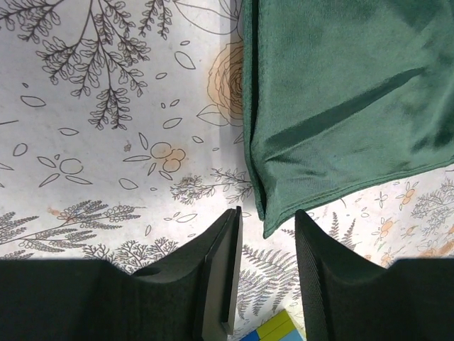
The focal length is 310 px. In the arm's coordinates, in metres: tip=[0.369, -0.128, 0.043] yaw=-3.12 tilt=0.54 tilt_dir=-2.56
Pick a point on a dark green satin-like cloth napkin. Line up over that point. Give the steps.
Dark green satin-like cloth napkin: at (383, 77)
Spot straight below the gripper: (242, 179)
Error right in the image ≈ 0.089 m
Error up in the image ≈ 0.047 m
Image right, in the arm's axes = (cos(yaw), sin(yaw)) = (cos(-3.12), sin(-3.12)) = (-1.000, -0.022)
Image up, in the arm's axes = (-sin(yaw), cos(yaw)) = (0.022, -1.000)
Move = error right × image right + error up × image up = 0.089 × (-1.000, -0.022) + 0.047 × (0.022, -1.000) = (-0.088, -0.049) m
Goal = tip + move = (0.369, -0.128) + (-0.088, -0.049) = (0.281, -0.177) m
Distance to move = √((-0.088)² + (-0.049)²) = 0.101 m
Lined up before moving (within 0.02 m)? 0.101 ≥ 0.02, so no
